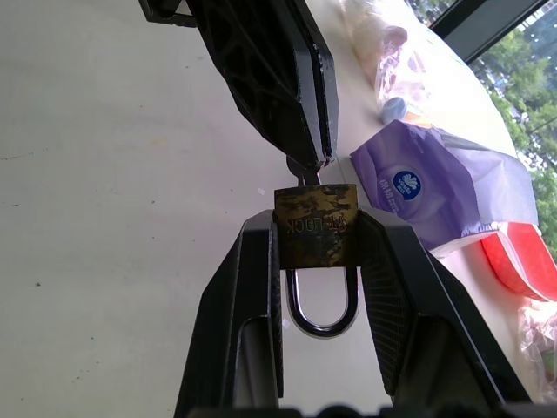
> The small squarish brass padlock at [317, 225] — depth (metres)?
About 0.095 m from the camera.
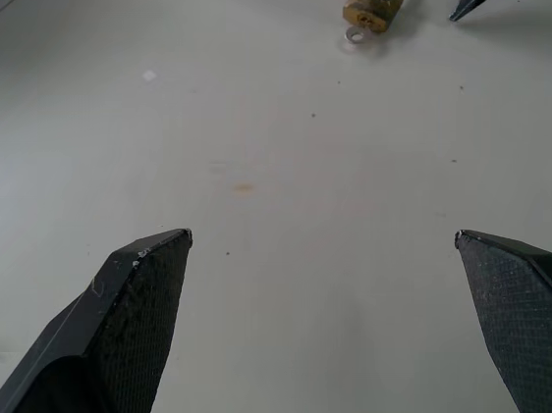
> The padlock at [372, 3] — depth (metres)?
About 0.189 m from the camera.
